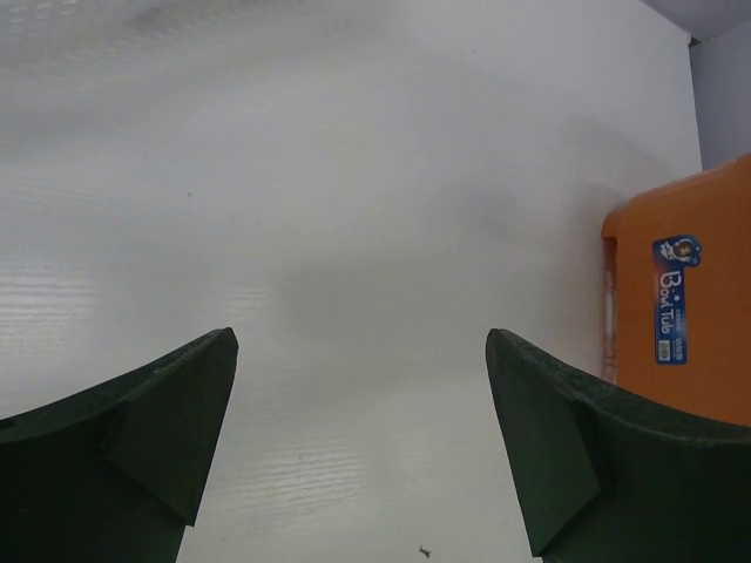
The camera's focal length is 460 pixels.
Query: Would the gripper still be short of the blue sticker at (x=676, y=252) after advancing 43 cm in the direction it points? Format: JSON
Result: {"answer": false}
Query: Check: the blue sticker at (x=676, y=252) lies to the left of the end effector? Format: JSON
Result: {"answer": false}
